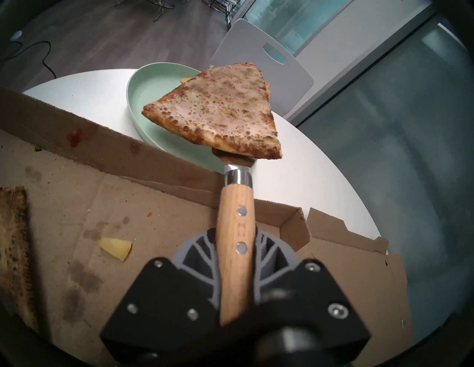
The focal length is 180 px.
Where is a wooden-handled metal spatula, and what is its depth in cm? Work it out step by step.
Location: (235, 230)
Endpoints: (215, 240), (254, 241)
Apparent size = sqrt((254 - 215)^2 + (241 - 240)^2) = 39 px
Physical size: about 2.0 cm
Depth = focal length * physical size / apparent size = 180 * 2.0 / 39 = 9.2 cm
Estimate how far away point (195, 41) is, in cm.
213.9
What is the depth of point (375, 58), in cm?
69.4
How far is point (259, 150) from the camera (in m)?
0.145
